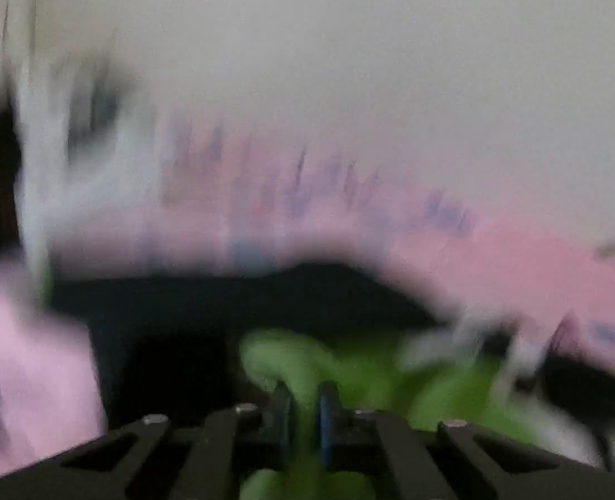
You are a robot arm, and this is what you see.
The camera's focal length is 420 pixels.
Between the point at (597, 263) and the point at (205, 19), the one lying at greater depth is the point at (205, 19).
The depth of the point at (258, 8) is 41.7 cm.
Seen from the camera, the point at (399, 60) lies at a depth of 37.3 cm.
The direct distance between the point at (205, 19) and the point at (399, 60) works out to 24.9 cm.
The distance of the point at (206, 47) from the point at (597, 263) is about 50.2 cm.
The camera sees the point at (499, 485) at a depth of 5.7 cm.
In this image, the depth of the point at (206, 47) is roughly 47.4 cm.
